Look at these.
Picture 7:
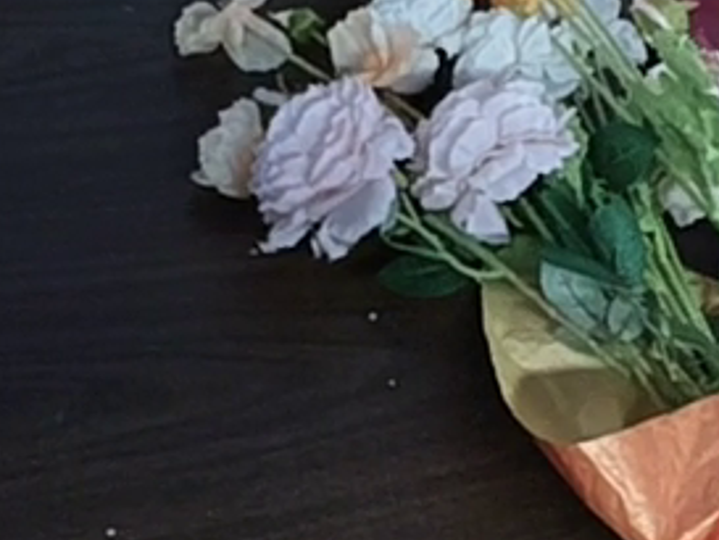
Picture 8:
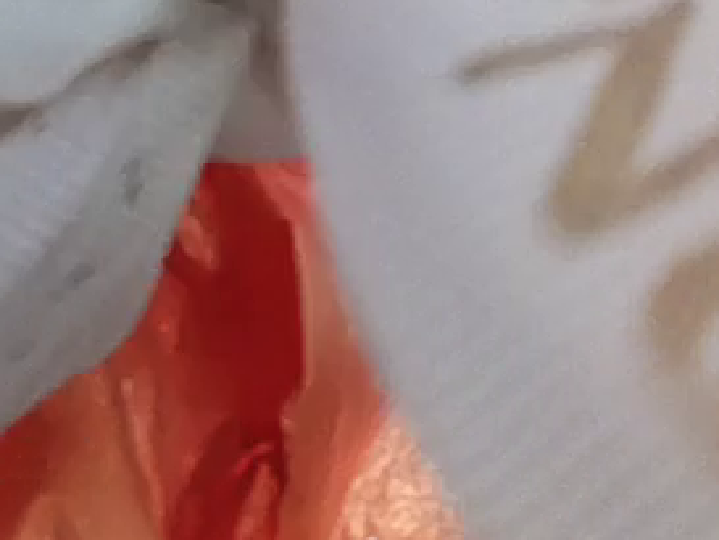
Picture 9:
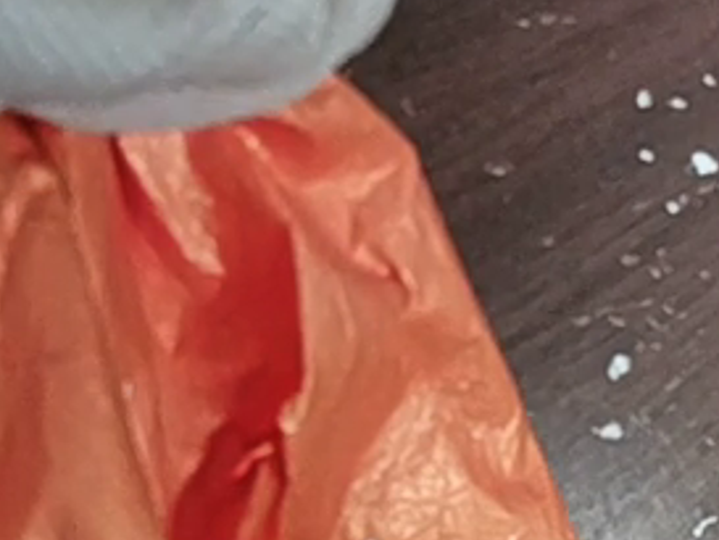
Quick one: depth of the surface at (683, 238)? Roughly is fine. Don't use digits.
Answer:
fourteen centimetres
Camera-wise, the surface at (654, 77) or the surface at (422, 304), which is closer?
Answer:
the surface at (422, 304)
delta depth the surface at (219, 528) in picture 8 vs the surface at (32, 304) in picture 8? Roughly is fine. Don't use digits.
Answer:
two centimetres
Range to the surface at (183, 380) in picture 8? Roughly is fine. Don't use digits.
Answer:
nine centimetres
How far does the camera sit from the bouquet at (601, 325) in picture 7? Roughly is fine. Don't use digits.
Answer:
thirty-six centimetres
